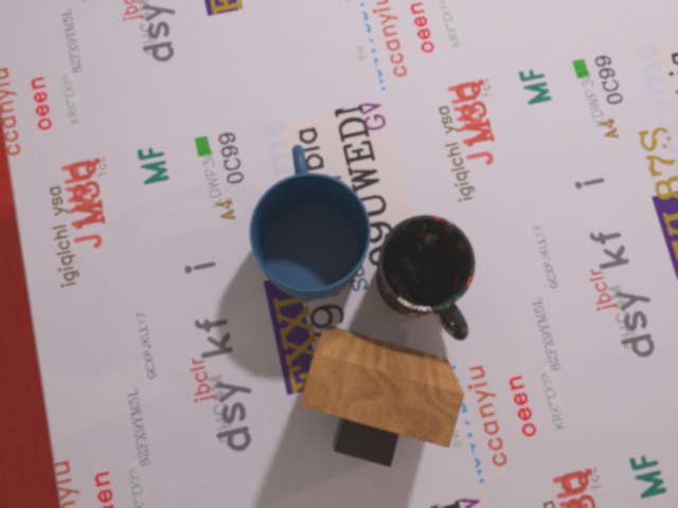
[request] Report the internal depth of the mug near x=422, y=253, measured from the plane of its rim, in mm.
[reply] 77
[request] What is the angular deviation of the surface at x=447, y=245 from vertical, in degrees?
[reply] 3
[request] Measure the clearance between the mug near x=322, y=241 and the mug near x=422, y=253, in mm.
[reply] 8
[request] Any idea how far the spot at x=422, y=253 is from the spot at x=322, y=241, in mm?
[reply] 87
